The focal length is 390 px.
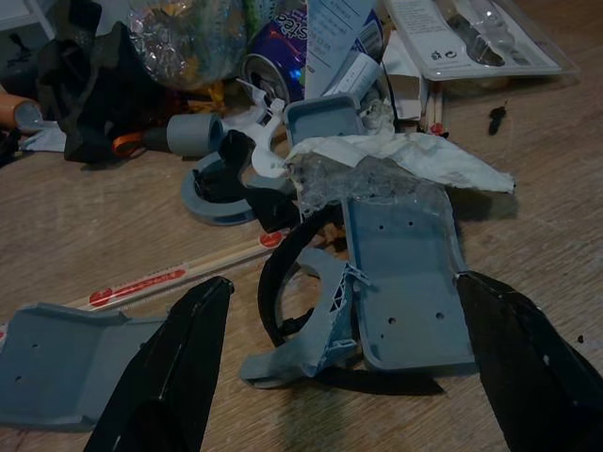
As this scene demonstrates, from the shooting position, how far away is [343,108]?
249 mm

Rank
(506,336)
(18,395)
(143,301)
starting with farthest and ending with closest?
(143,301), (18,395), (506,336)

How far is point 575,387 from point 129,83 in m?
0.29

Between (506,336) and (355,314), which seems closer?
(506,336)

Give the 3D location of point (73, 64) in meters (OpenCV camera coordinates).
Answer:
(-0.165, -0.116, 0.273)

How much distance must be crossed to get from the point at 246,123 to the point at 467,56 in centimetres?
17.1

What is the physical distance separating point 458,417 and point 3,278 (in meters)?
0.25

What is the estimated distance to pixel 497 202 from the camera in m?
0.21

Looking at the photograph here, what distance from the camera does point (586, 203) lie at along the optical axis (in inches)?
7.72

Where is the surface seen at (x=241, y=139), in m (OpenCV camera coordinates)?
(-0.045, -0.062, 0.278)

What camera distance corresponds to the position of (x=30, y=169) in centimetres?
30.9

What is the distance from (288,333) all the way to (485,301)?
95mm

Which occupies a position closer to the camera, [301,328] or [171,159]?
[301,328]

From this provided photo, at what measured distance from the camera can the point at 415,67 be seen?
0.28m

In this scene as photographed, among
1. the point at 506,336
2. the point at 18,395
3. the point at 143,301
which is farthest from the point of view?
the point at 143,301

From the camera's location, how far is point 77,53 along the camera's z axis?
27.0 centimetres

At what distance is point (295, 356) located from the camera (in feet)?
0.47

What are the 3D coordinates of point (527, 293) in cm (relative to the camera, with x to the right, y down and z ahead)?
(9.7, 2.9, 16.5)

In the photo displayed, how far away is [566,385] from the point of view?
6.3 cm

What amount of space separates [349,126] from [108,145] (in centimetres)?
17.8

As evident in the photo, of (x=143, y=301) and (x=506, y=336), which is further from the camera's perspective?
(x=143, y=301)

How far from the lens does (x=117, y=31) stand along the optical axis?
253 millimetres

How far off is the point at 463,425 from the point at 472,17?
1.078 feet
